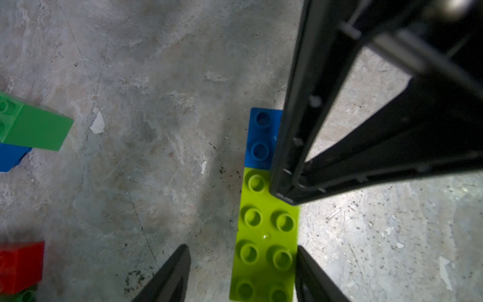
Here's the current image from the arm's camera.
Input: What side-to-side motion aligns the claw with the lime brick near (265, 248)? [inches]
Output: right: 0.5 inches
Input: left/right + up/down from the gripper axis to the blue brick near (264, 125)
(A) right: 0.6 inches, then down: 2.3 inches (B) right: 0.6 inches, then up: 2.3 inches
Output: (B) right: 0.6 inches, then up: 2.3 inches
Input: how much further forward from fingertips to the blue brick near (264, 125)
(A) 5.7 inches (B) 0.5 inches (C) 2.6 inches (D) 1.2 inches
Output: (D) 1.2 inches
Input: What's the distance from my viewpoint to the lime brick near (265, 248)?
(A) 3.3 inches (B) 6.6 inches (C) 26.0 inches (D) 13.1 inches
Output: (A) 3.3 inches
